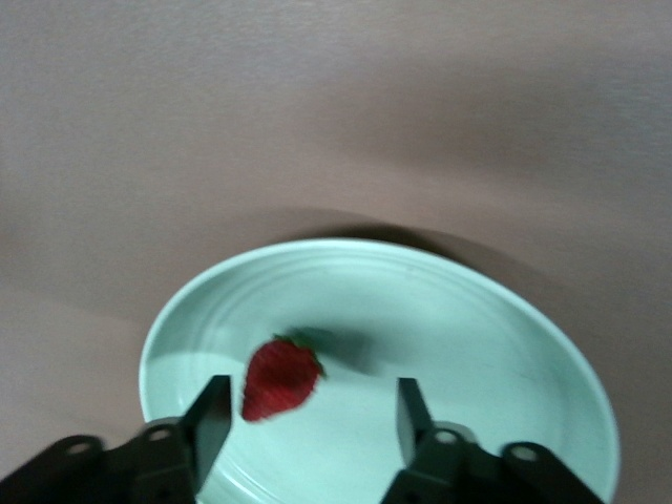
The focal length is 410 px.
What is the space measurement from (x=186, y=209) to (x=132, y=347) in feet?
0.296

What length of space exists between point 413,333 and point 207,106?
0.119 metres

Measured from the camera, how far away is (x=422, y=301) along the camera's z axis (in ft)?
0.523

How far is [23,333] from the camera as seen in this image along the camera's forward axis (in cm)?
22.3

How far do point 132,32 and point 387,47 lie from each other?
0.297 feet

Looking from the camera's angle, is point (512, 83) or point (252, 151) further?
point (252, 151)

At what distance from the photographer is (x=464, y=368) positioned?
16.9 centimetres

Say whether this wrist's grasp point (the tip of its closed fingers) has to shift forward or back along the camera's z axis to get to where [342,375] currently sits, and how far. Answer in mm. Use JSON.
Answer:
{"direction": "forward", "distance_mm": 20}

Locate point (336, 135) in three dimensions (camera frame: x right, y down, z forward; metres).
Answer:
(-0.001, -0.043, 0.144)

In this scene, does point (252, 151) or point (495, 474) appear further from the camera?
point (252, 151)

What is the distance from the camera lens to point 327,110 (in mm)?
141

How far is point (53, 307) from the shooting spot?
21.0 centimetres

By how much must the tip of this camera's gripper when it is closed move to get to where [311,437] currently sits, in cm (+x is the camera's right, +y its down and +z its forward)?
(-0.4, 2.9, 4.0)

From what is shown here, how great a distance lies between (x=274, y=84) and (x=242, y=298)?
0.281 feet

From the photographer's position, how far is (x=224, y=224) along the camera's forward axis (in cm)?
16.8

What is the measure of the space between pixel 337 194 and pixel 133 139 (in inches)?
3.32

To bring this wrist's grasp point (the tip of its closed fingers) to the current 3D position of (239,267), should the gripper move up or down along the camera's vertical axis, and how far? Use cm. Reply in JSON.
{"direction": "up", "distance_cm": 5.8}

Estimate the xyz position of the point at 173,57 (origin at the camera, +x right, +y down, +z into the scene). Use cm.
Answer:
(-5.9, -7.1, 14.4)

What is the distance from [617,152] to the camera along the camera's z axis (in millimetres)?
129

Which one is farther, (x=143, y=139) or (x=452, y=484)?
(x=143, y=139)

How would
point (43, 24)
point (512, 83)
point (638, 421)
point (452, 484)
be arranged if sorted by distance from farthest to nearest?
point (638, 421) > point (43, 24) > point (512, 83) > point (452, 484)

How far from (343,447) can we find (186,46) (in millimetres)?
189

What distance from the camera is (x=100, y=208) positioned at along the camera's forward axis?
0.583ft

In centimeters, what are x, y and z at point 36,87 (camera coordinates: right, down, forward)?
(-11.9, -6.7, 15.9)

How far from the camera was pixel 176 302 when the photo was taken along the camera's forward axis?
15.5 centimetres

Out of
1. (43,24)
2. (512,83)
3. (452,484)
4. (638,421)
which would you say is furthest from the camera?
(638,421)

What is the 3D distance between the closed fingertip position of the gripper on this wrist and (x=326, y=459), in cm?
6.2
